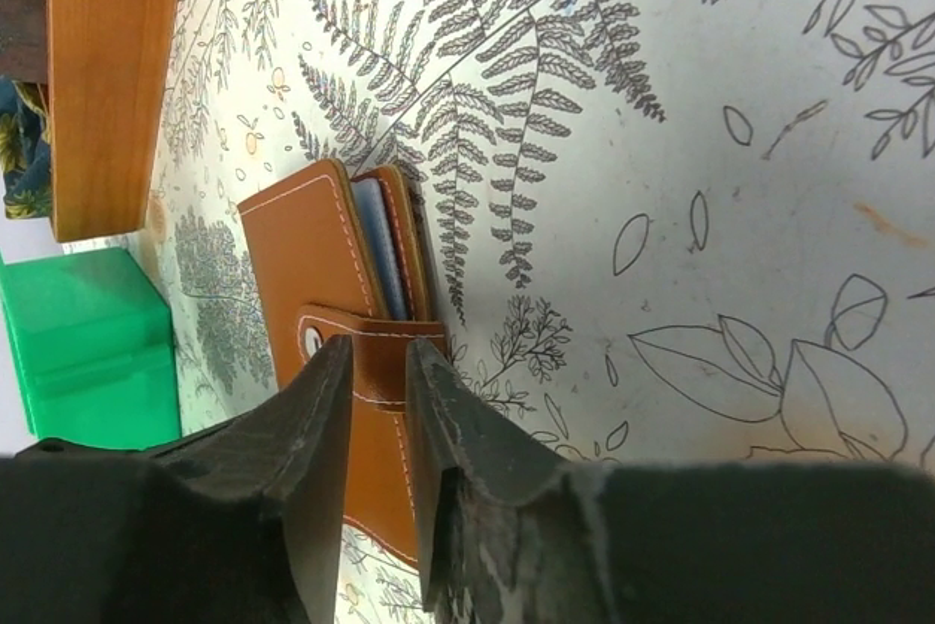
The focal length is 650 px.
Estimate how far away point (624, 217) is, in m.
0.111
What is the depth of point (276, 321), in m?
0.202
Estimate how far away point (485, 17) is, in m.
0.128
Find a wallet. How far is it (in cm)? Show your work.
Location: (330, 224)
Edges: (317, 161), (407, 563)
Size in pixels = √((407 - 317)² + (563 - 161)²) = 412 px
True size ≈ 10.4 cm
Depth = focal length × true size / size in pixels = 650 × 10.4 / 412 = 16.4 cm
